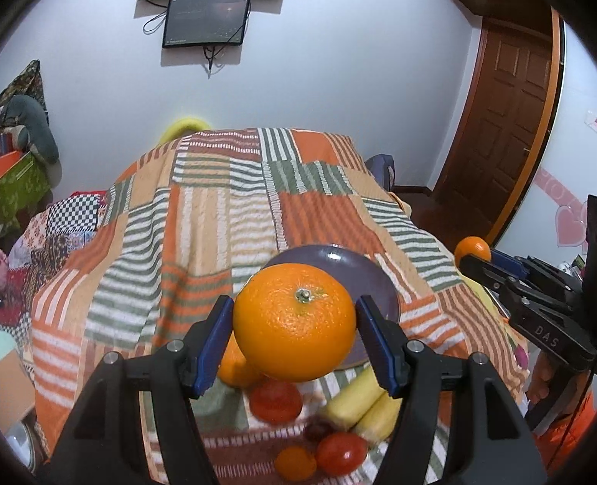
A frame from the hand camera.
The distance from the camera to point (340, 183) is 54.7 cm.
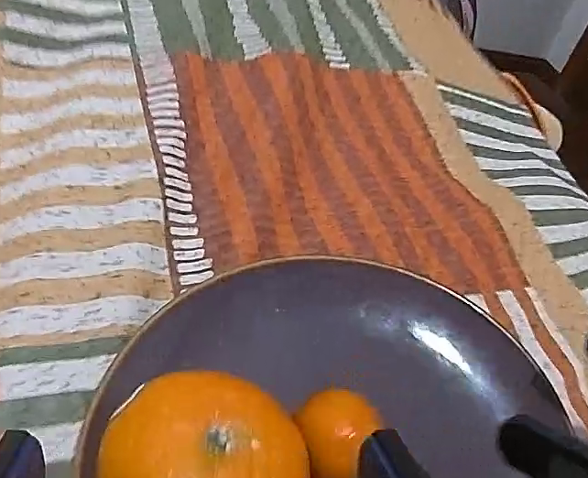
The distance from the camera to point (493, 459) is 20.7 cm.
